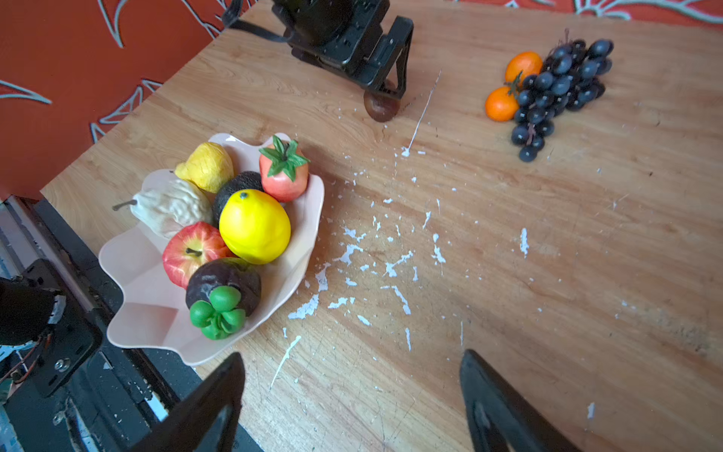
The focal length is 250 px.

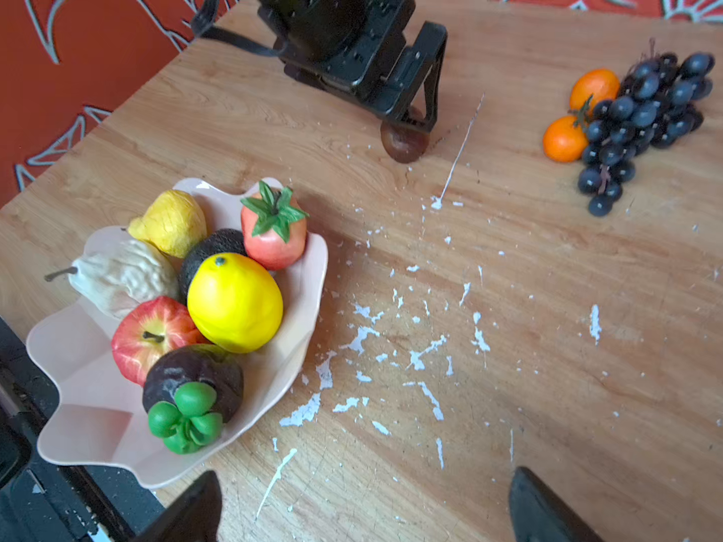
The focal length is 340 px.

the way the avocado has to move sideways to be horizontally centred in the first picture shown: right.
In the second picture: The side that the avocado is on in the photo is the left.
